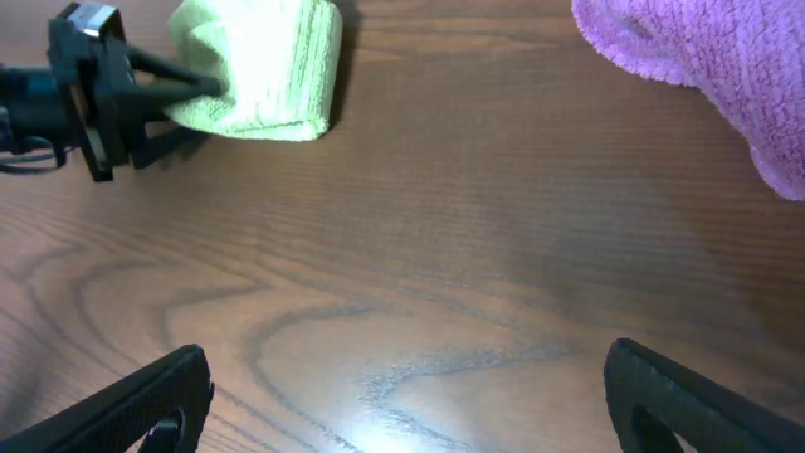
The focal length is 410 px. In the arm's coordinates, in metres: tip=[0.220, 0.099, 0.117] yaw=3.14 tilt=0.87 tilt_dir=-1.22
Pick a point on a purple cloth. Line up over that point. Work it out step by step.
Purple cloth: pixel (722, 45)
Where the gripper would land: (494, 379)
Gap right in the image ~ 0.108 m
Gap up in the image ~ 0.119 m
Image right, in the arm's axes = (cos(yaw), sin(yaw)) = (cos(3.14), sin(3.14)) = (-1.000, 0.002)
Image up, in the arm's axes = (-sin(yaw), cos(yaw)) = (-0.002, -1.000)
Move = gap right * image right + gap up * image up = 0.108 * (-1.000, 0.002) + 0.119 * (-0.002, -1.000) = (-0.108, -0.119) m
Goal = tip + move = (0.220, 0.099) + (-0.108, -0.119) = (0.112, -0.020) m
Length of the move = sqrt((-0.108)**2 + (-0.119)**2) = 0.161 m
Lined up to begin with (within 0.02 m)? 0.161 >= 0.02, so no
